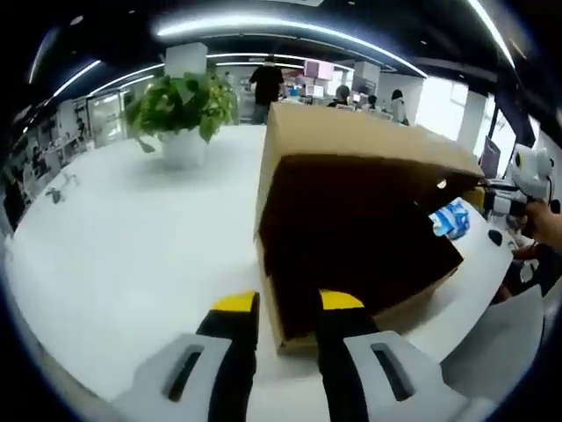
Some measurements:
### what depth is the shoe box near <351, 237> at
The distance from the camera to the shoe box near <351, 237> is 0.311 m.

### In this picture, how far from the camera is point <162, 338>?
Point <162, 338> lies at roughly 0.150 m from the camera.

### Compute the depth of point <157, 119> in camera coordinates.
Point <157, 119> is at a depth of 0.339 m.

### i need the depth for point <366, 328>
Seen from the camera, point <366, 328> lies at a depth of 0.063 m.

### Checking: how far is point <414, 95> from my camera right now?
The camera is separated from point <414, 95> by 3.873 m.

### Which is farther from the spot the photo was taken from, point <162, 83> or point <211, 302>?
Of point <162, 83> and point <211, 302>, the camera is farther from point <162, 83>.

### Please tell me the depth of point <340, 98> as seen from the camera.
Looking through the camera, point <340, 98> is about 2.223 m away.

